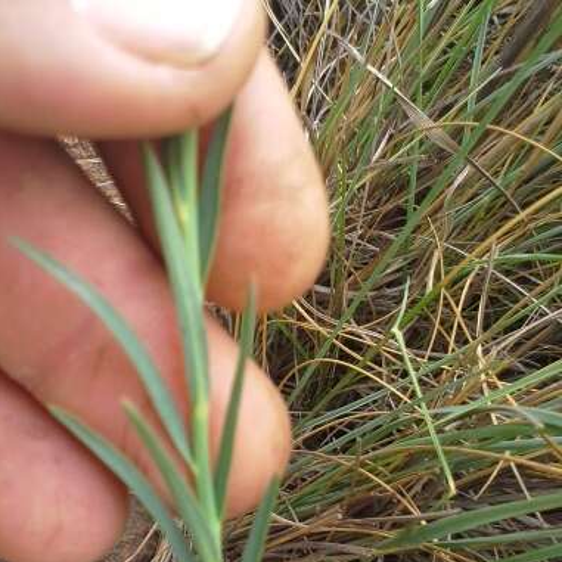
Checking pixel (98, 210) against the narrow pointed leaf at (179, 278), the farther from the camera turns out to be pixel (98, 210).
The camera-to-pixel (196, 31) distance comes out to 22.5 cm.
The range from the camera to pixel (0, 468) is 28.1 cm.
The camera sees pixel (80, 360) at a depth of 26.6 cm.
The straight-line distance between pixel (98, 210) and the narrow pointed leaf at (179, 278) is 5.8 cm.
